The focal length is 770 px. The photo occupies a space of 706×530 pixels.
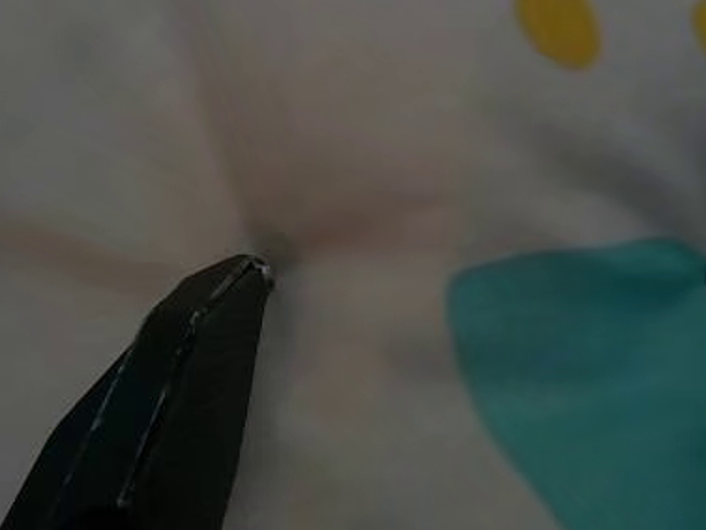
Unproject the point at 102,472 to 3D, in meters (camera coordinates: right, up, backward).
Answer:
(-0.022, -0.018, -0.073)

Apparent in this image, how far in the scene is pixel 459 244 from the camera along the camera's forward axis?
4.03 inches

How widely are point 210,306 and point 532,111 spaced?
50 millimetres

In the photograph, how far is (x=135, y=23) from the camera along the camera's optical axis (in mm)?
115

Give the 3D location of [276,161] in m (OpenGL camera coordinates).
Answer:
(-0.011, 0.015, -0.110)

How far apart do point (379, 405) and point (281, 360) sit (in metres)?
0.01

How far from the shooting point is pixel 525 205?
0.335 ft

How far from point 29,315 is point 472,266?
2.36 inches

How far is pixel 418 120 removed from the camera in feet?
0.34

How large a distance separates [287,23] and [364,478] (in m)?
0.06

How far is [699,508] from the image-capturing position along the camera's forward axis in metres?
0.09

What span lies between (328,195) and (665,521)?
0.194 feet

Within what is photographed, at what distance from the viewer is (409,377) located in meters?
0.10

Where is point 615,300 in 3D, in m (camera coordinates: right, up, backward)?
(0.036, -0.005, -0.102)

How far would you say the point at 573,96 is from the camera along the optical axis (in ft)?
0.34

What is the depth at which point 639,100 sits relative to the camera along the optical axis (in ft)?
0.34

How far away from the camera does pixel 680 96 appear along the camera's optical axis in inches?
4.12

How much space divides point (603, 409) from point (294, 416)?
40mm
